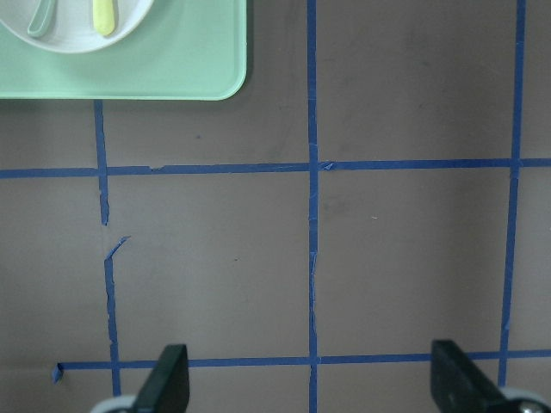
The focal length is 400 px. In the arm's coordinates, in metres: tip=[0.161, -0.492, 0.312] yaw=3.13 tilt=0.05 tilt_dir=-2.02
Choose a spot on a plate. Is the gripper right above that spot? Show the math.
Plate: at (71, 33)
Spot straight below the gripper: (284, 241)
Error right in the image ≈ -0.230 m
Error up in the image ≈ 0.240 m
Image right, in the arm's axes = (cos(yaw), sin(yaw)) = (cos(3.13), sin(3.13)) = (-1.000, 0.012)
Image up, in the arm's axes = (-sin(yaw), cos(yaw)) = (-0.012, -1.000)
Move = error right × image right + error up × image up = -0.230 × (-1.000, 0.012) + 0.240 × (-0.012, -1.000) = (0.227, -0.243) m
New position = tip + move = (0.161, -0.492) + (0.227, -0.243) = (0.388, -0.735) m
Distance to move = √(0.227² + (-0.243)²) = 0.333 m
Lined up (within 0.02 m)? 0.333 ≥ 0.02, so no
